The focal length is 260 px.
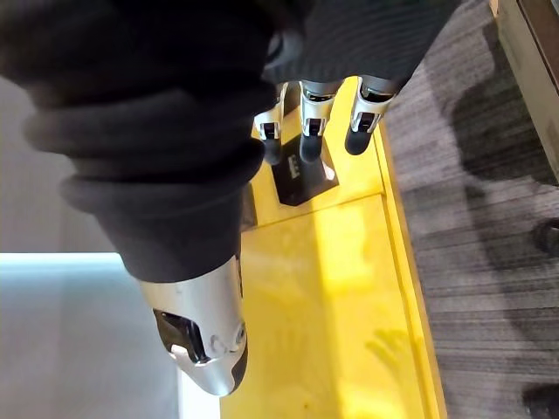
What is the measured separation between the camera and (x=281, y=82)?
78 millimetres

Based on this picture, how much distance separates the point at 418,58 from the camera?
0.258 ft

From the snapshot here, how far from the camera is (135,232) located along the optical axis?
49 millimetres

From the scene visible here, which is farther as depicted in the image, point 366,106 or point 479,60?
point 479,60

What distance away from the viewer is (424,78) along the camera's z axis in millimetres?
601

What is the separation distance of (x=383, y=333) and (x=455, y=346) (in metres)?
0.24

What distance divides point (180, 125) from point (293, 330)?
0.51 m

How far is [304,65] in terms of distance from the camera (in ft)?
0.23

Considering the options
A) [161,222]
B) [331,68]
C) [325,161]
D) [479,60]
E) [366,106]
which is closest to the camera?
[161,222]

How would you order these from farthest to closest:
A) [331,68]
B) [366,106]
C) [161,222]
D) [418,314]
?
[418,314] > [366,106] > [331,68] > [161,222]

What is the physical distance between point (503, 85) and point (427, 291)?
1.412 feet

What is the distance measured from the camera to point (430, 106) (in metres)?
0.59

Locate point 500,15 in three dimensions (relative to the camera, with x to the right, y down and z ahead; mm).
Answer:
(420, -378, 481)

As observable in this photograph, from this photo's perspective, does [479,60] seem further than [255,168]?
Yes

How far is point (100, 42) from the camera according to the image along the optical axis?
0.04 meters

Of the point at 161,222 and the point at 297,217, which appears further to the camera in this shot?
the point at 297,217

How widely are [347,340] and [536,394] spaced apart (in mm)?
347

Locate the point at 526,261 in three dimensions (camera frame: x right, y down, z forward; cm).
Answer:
(45.0, 7.6, 47.0)

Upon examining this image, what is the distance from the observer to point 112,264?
0.80m

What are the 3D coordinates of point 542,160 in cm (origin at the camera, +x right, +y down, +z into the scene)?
(47.6, -10.4, 46.4)

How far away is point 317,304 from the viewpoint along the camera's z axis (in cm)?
47.4

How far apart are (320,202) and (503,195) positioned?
0.34 metres

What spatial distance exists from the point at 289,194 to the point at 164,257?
445 mm
